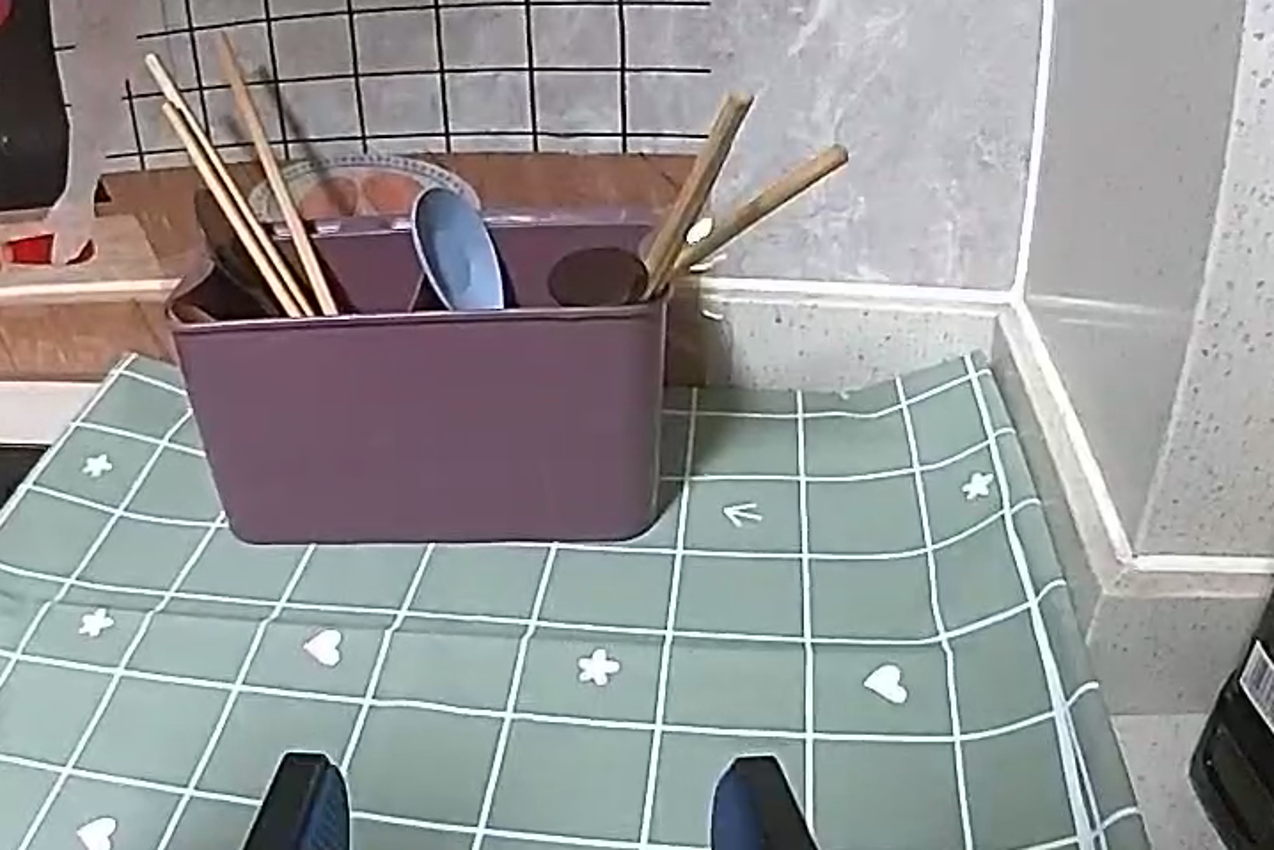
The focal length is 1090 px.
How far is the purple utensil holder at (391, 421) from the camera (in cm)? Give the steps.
Actual span ≈ 18.1 cm
Opposite edges: (187, 383), (661, 377)
Span in pixels = √((661 − 187)² + (383 − 377)²) = 474 px
Depth = focal length × actual span / span in pixels = 1090 × 18.1 / 474 = 41.6 cm
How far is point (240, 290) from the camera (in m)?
0.439
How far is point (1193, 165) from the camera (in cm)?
26.7
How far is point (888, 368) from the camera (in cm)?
49.6
